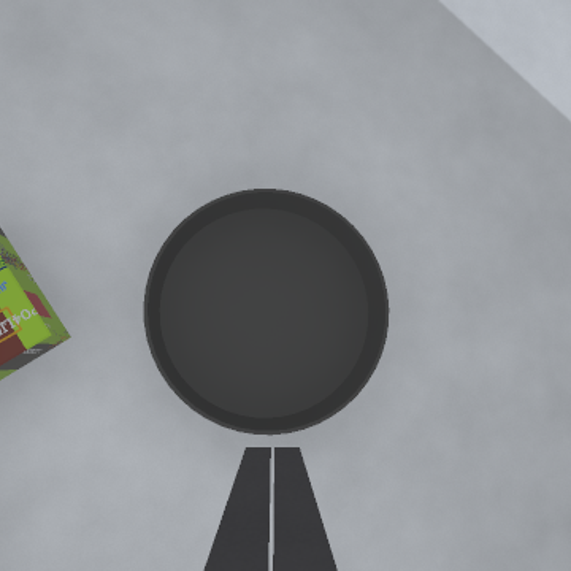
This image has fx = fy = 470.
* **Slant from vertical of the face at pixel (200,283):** 90 degrees
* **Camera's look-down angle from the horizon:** 78 degrees
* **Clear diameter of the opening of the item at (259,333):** 12cm
